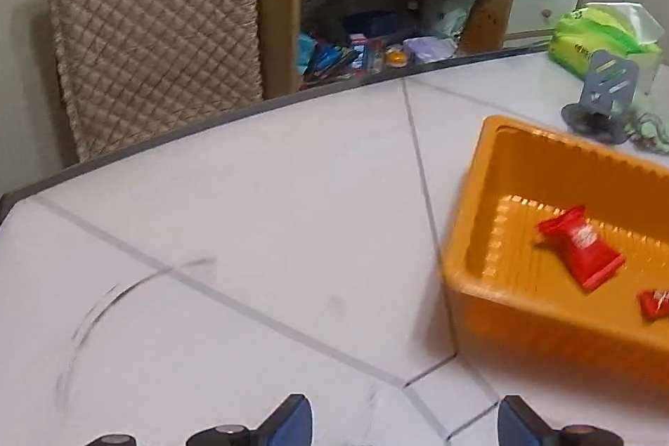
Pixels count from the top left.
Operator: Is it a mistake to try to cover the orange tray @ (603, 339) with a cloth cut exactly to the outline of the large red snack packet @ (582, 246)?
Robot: yes
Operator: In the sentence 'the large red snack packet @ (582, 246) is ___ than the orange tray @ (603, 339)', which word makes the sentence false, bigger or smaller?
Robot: bigger
